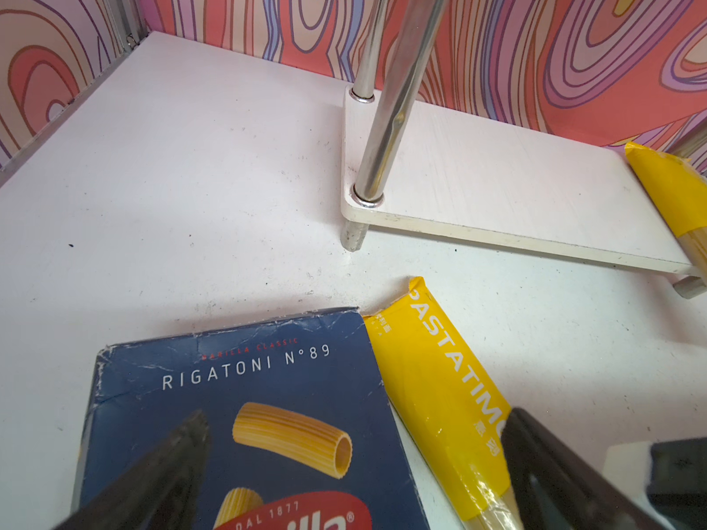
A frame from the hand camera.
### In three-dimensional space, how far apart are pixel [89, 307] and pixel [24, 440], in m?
0.081

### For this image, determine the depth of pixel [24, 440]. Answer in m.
0.176

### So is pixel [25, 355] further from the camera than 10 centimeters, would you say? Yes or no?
yes

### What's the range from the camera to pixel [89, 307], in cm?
22.2

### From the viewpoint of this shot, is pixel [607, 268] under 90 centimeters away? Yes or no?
yes

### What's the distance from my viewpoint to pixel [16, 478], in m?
0.167

